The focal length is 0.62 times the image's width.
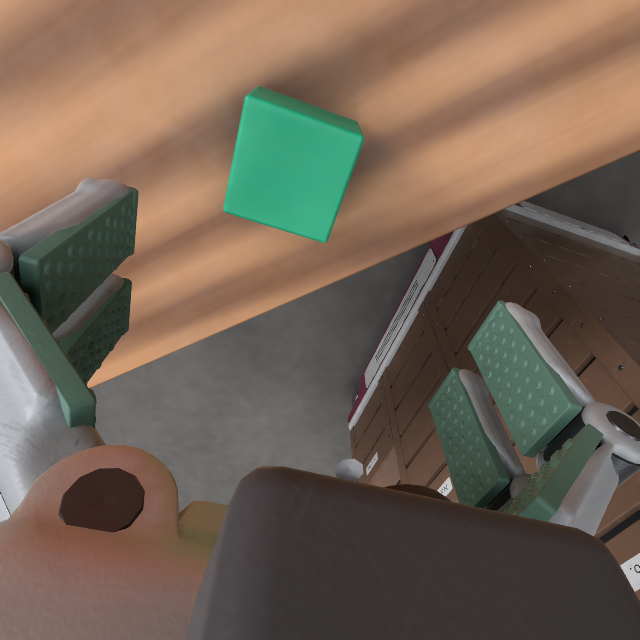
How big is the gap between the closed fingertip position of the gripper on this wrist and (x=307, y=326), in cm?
109.1

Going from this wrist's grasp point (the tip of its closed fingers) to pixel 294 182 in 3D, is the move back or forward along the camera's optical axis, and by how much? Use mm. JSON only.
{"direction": "forward", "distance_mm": 41}

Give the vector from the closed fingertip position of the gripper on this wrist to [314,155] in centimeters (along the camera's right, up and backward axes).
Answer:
(0.2, 6.6, -3.4)

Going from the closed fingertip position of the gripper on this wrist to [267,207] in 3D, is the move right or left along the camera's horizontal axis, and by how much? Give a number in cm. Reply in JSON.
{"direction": "left", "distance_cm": 1.9}

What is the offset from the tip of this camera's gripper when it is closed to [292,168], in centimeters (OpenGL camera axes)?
(-0.8, 6.2, -3.7)

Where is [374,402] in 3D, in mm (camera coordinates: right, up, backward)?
(149, -226, -1121)

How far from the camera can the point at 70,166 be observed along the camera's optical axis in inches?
8.17

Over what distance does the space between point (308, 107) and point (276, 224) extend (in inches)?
2.06

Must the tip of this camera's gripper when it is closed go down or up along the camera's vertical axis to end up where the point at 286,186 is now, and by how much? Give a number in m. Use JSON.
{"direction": "up", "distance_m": 0.056}

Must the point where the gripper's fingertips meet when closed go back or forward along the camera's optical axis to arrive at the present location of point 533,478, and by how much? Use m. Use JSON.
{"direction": "back", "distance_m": 0.048}

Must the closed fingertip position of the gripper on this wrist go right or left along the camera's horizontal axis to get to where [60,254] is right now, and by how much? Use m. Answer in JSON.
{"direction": "left", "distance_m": 0.048}

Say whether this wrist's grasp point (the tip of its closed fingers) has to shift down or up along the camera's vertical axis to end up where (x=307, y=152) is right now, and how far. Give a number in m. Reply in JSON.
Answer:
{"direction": "up", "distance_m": 0.067}

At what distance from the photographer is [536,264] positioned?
0.612 m

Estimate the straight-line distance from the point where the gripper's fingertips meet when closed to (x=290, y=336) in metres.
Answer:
1.116

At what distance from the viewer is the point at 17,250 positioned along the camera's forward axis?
0.262 ft

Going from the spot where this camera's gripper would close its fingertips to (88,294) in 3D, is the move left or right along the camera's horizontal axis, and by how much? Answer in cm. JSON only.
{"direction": "left", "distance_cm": 5.3}

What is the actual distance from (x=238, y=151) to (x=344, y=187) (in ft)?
0.153

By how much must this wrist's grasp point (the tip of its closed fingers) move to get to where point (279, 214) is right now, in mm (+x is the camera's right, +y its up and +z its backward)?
(-14, 46, -49)

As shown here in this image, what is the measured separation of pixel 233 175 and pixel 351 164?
0.050 meters

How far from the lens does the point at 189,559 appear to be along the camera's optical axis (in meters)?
0.042
